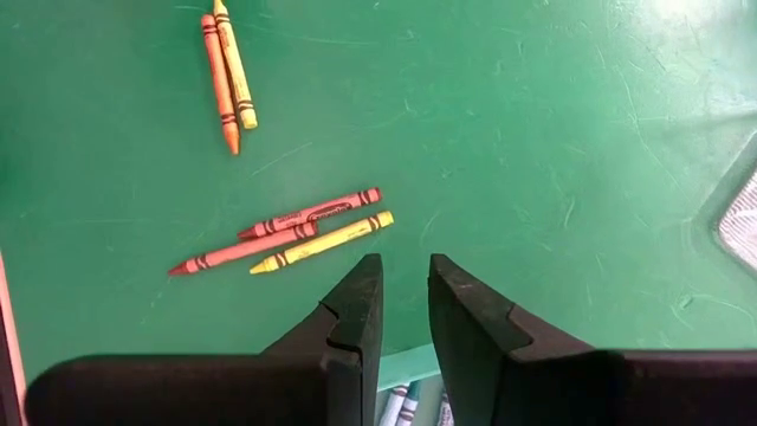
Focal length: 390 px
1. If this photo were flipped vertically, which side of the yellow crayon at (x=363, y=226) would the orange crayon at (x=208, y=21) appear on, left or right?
Left.
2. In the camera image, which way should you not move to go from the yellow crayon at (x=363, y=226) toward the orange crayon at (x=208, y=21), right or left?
Right.
